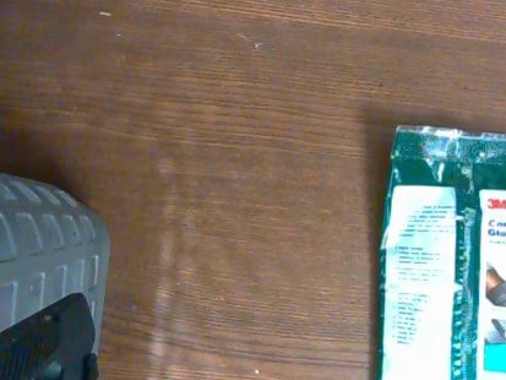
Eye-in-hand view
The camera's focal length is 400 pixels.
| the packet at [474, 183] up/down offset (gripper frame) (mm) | 67 down |
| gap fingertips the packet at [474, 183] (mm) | 249 |
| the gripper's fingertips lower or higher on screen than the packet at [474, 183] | lower |
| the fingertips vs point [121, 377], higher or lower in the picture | higher |
